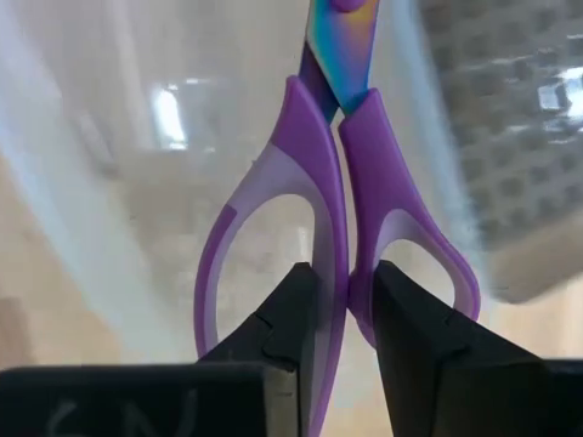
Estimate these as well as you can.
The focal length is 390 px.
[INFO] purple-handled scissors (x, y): (333, 182)
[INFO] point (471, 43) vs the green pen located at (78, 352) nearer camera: can't see any green pen
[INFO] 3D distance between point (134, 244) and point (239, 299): 5.1cm
